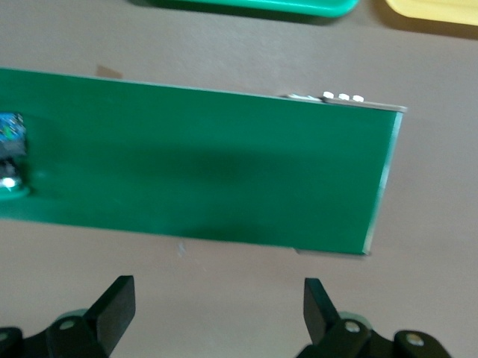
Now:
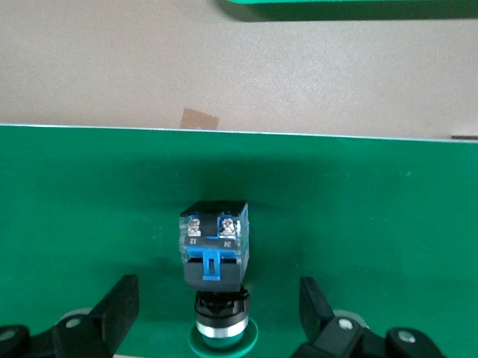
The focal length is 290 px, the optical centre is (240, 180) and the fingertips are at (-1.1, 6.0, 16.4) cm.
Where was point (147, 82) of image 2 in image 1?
[70, 44]
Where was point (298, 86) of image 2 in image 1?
[175, 55]
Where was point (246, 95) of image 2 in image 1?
[141, 59]
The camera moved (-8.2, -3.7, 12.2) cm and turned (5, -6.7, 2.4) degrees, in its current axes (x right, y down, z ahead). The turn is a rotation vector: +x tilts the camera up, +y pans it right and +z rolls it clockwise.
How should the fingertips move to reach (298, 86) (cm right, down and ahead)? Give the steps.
Match in image 1: (175, 55)
Lens distortion: small
With the camera's turn undone = (175, 55) rotated by (-5, 6.7, -2.4) degrees = (207, 88)
Shift in x = 207 - 298 = -91 px
Pixels from centre = 207 - 240 = -33 px
Depth = (focal length × move right - pixels from centre × move ahead) / shift = (290 × (-8.2) - (-33) × 12.2) / (-91) = (-2378 - (-402.6)) / (-91) = -1975.4 / (-91) = 21.7 cm
Right of the camera = (x - centre x) × depth / focal length = (298 - 240) × 21.7 / 290 = 4.3 cm
Down from the camera = (y - centre y) × depth / focal length = (86 - 180) × 21.7 / 290 = -7.0 cm
Offset = (right, down, depth) - fingertips = (4.3, -7.0, 21.7) - (-1.1, 6.0, 16.4) = (5.4, -13.0, 5.3) cm
Between the fingers? no
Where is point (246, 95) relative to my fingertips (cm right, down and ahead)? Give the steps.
Match in image 1: (141, 59)
Lens distortion: small
With the camera's turn undone = (141, 59) rotated by (-5, 6.7, -2.4) degrees = (176, 94)
Shift in x = 176 - 246 = -70 px
Pixels from centre = 176 - 240 = -64 px
Depth = (focal length × move right - pixels from centre × move ahead) / shift = (290 × (-8.2) - (-64) × 12.2) / (-70) = (-2378 - (-780.8)) / (-70) = -1597.2 / (-70) = 22.8 cm
Right of the camera = (x - centre x) × depth / focal length = (246 - 240) × 22.8 / 290 = 0.5 cm
Down from the camera = (y - centre y) × depth / focal length = (95 - 180) × 22.8 / 290 = -6.7 cm
Offset = (right, down, depth) - fingertips = (0.5, -6.7, 22.8) - (-1.1, 6.0, 16.4) = (1.6, -12.7, 6.4) cm
Between the fingers? no
